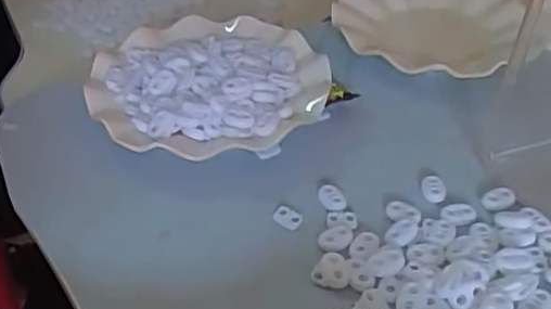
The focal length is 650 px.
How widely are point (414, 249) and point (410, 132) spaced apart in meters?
0.129

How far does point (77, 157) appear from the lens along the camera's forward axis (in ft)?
1.482

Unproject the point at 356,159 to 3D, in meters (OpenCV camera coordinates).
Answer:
(0.057, 0.004, 0.460)

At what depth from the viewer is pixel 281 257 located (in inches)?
15.43

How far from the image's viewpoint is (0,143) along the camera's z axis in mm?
485

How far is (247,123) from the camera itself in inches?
17.89

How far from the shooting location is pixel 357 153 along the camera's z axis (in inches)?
18.35

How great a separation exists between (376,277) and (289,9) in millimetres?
585

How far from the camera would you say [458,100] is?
1.614ft

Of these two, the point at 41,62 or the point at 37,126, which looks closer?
the point at 37,126

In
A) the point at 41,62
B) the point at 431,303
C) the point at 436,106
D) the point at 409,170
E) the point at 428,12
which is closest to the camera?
the point at 431,303

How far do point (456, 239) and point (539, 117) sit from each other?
120mm

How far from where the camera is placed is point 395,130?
49.3 cm

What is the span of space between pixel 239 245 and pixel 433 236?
0.387 feet

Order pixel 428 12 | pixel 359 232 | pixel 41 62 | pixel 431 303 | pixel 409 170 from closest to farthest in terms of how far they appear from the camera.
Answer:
pixel 431 303 < pixel 359 232 < pixel 409 170 < pixel 428 12 < pixel 41 62

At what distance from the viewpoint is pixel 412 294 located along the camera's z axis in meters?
0.349

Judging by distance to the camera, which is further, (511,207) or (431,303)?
(511,207)

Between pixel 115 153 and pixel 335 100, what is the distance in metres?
0.172

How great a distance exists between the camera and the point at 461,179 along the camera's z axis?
432mm

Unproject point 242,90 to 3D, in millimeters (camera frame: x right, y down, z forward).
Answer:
(-24, -47, 472)

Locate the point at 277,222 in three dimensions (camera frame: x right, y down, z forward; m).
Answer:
(0.001, 0.043, 0.409)

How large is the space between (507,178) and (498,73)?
0.325ft

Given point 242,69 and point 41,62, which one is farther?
point 41,62
